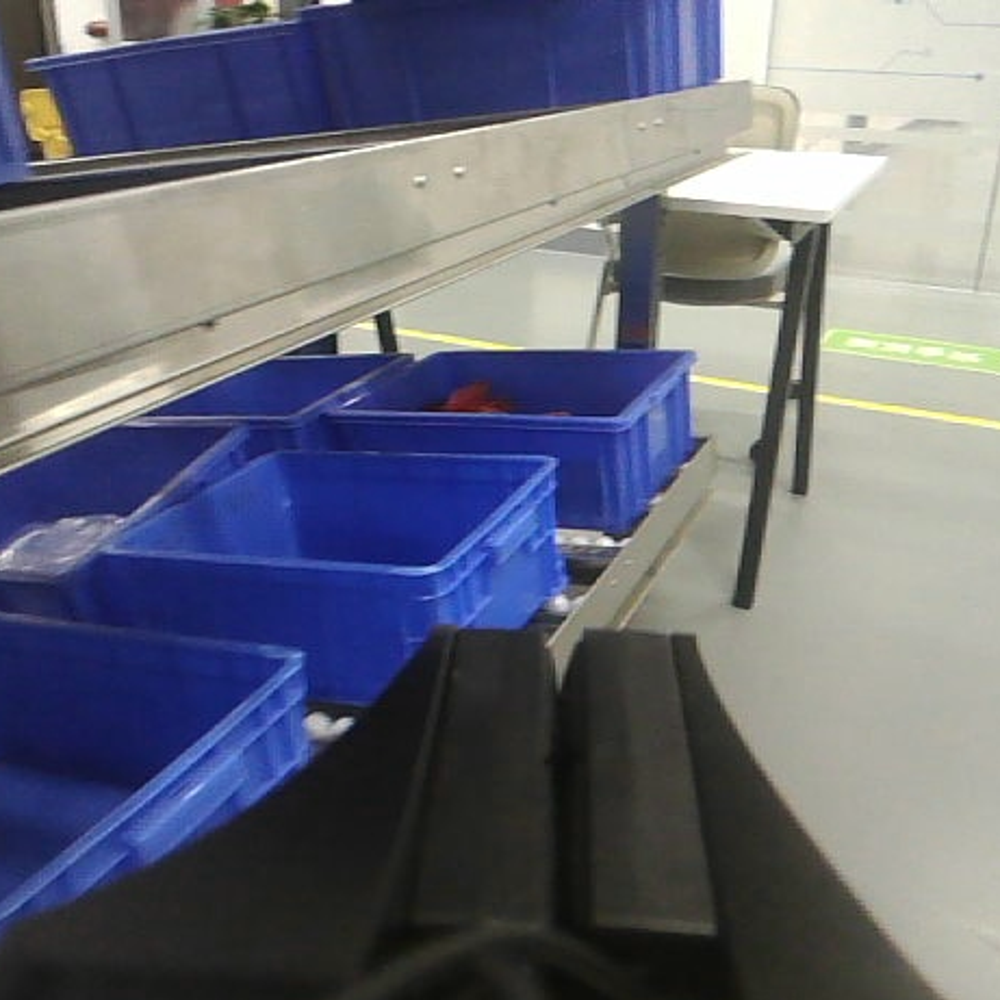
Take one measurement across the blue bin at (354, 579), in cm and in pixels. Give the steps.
Real span ≈ 52.9 cm
Opposite edges: (98, 579), (562, 579)
Span in the image = 562 − 98 = 464 px
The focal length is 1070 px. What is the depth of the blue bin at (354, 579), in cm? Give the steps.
Depth = focal length × real span ÷ span in the image = 1070 × 52.9 ÷ 464 = 122.0 cm
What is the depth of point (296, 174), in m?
0.62
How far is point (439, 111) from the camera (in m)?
1.39
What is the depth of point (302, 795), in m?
0.09
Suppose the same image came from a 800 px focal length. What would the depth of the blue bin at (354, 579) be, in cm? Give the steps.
Depth = focal length × real span ÷ span in the image = 800 × 52.9 ÷ 464 = 91.2 cm
